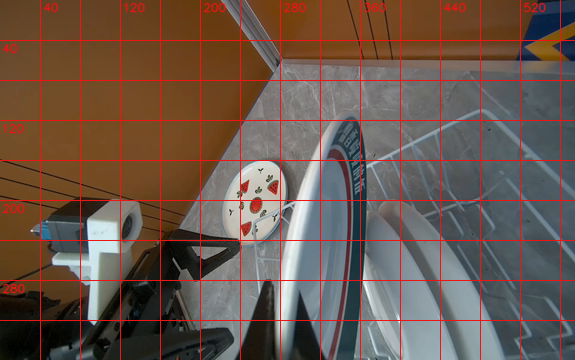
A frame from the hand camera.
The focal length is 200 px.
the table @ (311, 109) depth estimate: 53 centimeters.
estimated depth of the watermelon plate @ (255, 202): 50 centimeters.
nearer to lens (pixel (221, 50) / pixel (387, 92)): Pixel (387, 92).
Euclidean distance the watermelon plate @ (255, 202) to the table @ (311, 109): 27 centimeters.
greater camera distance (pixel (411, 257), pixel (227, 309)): Pixel (227, 309).
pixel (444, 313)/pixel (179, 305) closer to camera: Pixel (444, 313).
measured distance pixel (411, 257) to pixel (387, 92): 36 centimeters.
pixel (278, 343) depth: 6 centimeters.
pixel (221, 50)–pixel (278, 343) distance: 72 centimeters.
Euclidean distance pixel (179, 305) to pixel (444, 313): 58 centimeters.
